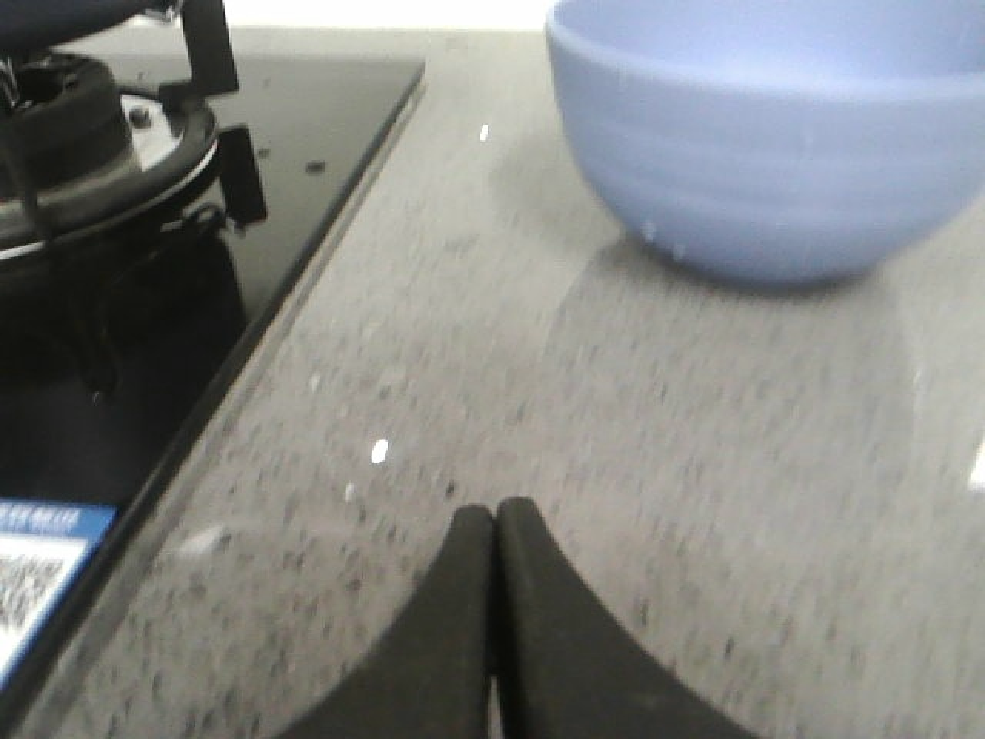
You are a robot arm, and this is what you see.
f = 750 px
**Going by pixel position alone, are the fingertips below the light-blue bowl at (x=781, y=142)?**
Yes.

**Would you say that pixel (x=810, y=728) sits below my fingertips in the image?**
Yes.

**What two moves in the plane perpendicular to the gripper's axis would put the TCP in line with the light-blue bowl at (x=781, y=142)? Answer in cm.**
6.8 centimetres to the right and 5.5 centimetres up.

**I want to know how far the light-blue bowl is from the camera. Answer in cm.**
The camera is 18.0 centimetres from the light-blue bowl.

